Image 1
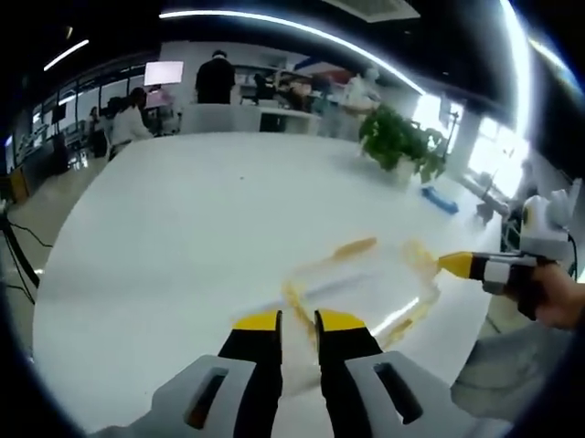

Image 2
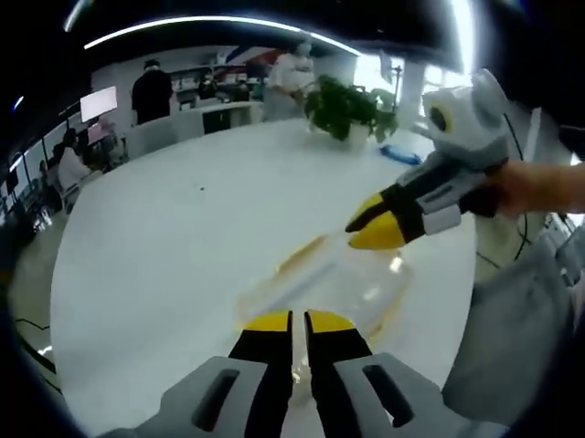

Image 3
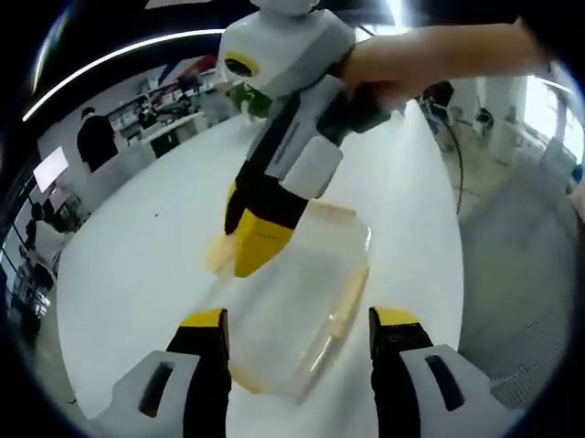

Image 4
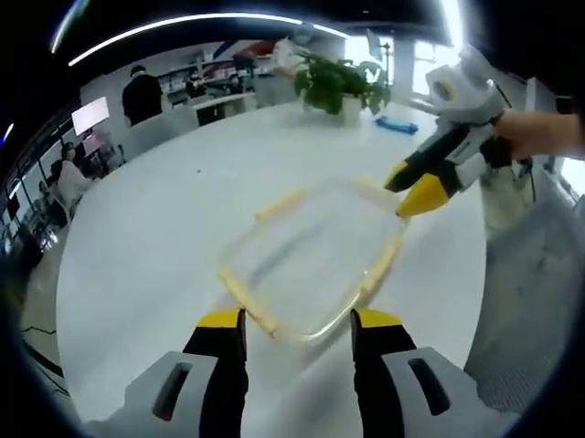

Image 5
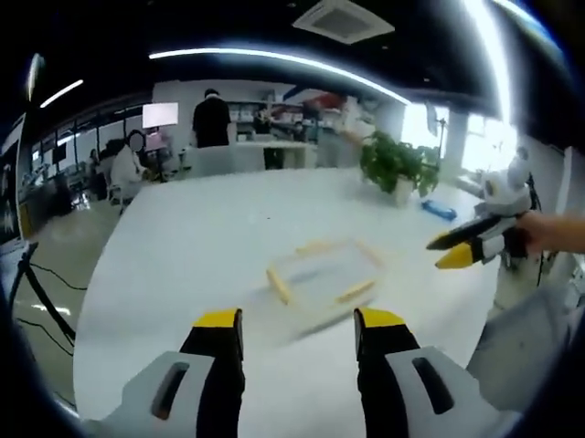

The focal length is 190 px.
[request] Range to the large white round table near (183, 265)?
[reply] Depth: 378 mm.
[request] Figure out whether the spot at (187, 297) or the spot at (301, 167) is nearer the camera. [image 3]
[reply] Looks like the spot at (301, 167).
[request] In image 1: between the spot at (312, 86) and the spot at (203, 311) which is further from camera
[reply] The spot at (312, 86) is deeper.
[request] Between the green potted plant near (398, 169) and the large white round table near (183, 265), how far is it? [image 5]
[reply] The distance is about 797 mm.
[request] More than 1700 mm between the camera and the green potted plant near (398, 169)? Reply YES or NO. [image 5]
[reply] NO
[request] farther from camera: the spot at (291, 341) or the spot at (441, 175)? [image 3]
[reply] The spot at (441, 175) is farther.
